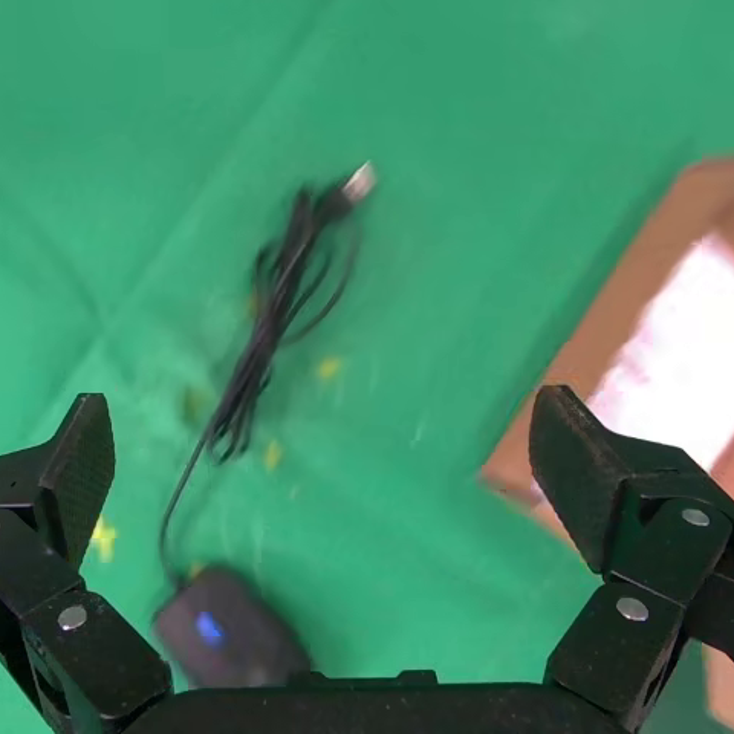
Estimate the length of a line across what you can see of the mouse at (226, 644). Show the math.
Actual span ≈ 6.0 cm
Edges: (187, 678), (270, 607)
Span in the image = √((270 − 187)² + (678 − 607)²) = 109 px
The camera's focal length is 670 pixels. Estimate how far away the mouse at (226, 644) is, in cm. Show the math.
Distance = focal length × actual span / span in the image = 670 × 6.0 / 109 = 36.9 cm
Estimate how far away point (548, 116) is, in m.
0.385
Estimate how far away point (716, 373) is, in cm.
46.0
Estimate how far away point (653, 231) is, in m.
0.415
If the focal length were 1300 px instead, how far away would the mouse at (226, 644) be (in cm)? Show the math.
Distance = focal length × actual span / span in the image = 1300 × 6.0 / 109 = 71.6 cm
